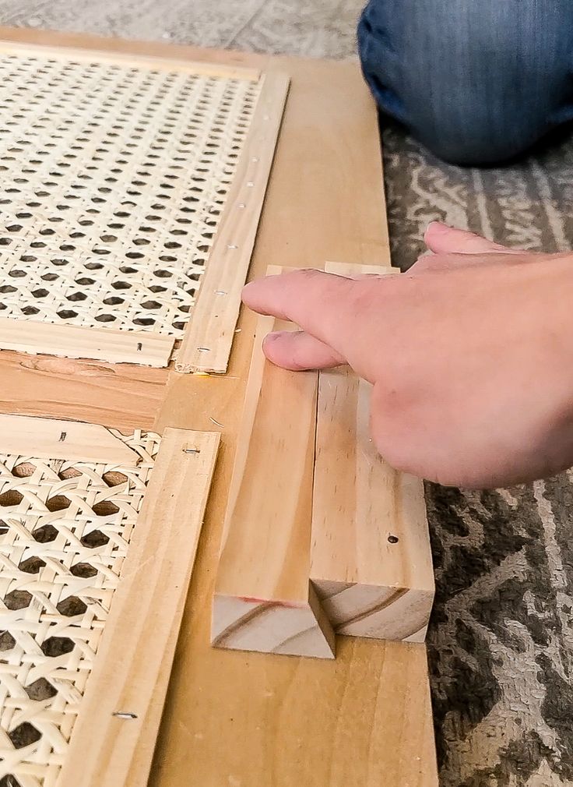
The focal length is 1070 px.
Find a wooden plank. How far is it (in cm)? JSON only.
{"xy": [367, 517], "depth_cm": 45.9}
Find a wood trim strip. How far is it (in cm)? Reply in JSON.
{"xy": [271, 517], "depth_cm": 45.8}
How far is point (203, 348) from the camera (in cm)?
57.7
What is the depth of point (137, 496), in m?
0.491
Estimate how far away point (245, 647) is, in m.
0.445
